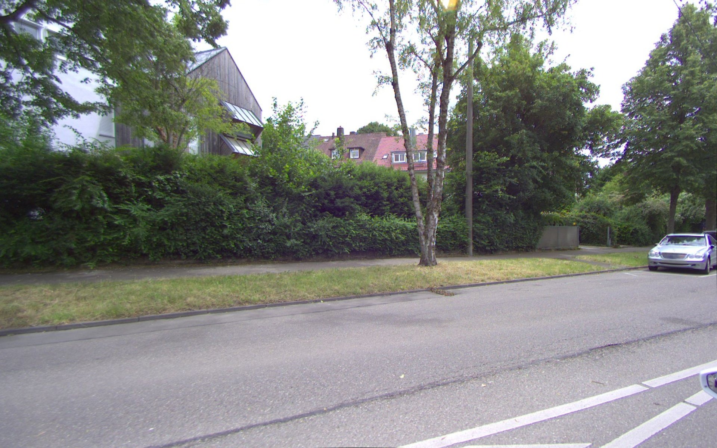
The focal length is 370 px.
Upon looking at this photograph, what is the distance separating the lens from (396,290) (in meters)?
8.52

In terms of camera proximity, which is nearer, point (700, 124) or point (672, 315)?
point (672, 315)

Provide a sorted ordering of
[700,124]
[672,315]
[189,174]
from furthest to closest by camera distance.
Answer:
[700,124] → [189,174] → [672,315]

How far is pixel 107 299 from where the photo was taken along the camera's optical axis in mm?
6316

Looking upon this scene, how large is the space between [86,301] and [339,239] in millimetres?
7896

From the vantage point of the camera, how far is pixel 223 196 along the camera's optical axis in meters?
10.9

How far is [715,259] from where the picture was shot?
15.2m

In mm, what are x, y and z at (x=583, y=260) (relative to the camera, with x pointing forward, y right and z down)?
(14016, 8453, 1224)

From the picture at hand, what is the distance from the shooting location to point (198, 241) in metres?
10.5

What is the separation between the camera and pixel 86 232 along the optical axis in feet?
30.6

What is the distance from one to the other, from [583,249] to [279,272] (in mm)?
15433

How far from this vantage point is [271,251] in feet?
39.1

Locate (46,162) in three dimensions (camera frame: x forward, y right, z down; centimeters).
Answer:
(920, -788, -155)

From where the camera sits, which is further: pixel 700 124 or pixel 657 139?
pixel 657 139

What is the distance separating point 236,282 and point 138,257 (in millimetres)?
3874

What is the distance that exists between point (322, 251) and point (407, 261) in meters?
3.08

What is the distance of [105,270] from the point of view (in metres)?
9.32

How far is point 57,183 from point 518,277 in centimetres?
1234

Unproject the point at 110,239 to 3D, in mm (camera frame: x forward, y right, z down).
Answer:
(9552, -6517, 320)

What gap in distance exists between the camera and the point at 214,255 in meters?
10.8

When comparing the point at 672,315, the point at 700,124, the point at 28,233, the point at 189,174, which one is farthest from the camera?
the point at 700,124

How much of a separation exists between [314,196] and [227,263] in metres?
3.72

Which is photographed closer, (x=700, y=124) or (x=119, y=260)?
(x=119, y=260)
